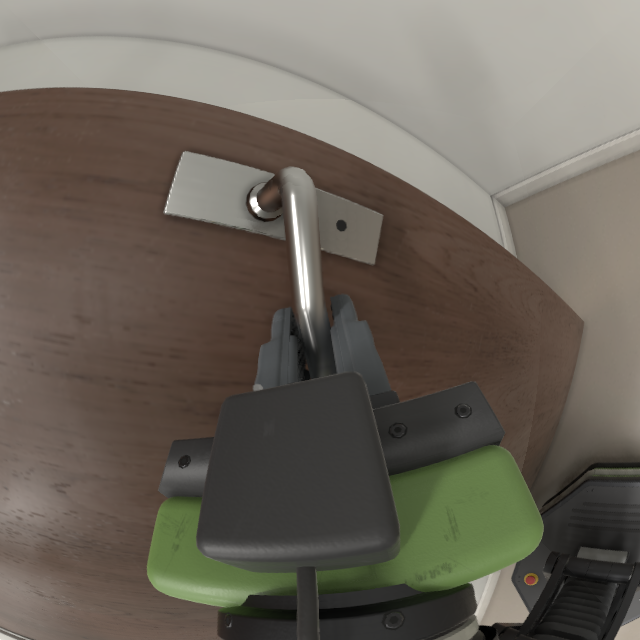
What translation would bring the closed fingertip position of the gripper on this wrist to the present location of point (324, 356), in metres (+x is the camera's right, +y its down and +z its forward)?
(0.004, 0.016, -0.029)

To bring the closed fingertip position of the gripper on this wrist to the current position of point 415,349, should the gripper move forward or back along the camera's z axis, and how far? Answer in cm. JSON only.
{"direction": "forward", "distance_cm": 8.6}

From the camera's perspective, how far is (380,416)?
0.069 m

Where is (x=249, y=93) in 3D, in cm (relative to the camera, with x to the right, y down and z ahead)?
(-14.8, -47.5, 44.4)

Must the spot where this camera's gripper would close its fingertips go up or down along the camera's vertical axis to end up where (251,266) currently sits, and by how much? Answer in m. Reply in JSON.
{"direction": "up", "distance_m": 0.035}

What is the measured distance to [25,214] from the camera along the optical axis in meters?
0.095

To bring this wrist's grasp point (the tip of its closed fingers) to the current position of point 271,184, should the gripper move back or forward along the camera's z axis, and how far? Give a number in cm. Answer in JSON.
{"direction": "back", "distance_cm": 3.4}

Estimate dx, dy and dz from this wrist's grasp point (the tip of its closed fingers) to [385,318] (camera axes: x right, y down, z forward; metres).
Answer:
(0.055, -0.002, 0.065)

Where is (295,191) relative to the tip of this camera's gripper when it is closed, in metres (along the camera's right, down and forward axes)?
(-0.008, -0.056, -0.048)

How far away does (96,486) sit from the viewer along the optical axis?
0.135m

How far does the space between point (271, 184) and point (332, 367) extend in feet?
0.307

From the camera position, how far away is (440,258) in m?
0.243

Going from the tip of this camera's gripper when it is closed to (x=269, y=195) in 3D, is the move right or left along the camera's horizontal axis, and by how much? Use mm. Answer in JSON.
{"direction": "left", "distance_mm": 24}

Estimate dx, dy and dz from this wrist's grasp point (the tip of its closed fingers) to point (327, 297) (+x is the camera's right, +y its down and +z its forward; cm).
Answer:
(0.7, -1.7, 3.8)

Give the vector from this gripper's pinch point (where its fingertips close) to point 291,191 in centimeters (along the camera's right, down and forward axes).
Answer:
(-1.0, -5.6, -4.8)

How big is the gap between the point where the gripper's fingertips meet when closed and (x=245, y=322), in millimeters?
48

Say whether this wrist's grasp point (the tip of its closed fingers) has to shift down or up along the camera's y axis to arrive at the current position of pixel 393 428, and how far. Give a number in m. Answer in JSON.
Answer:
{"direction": "down", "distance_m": 0.026}

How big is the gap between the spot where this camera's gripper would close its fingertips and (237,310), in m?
0.051

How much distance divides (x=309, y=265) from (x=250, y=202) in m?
0.069
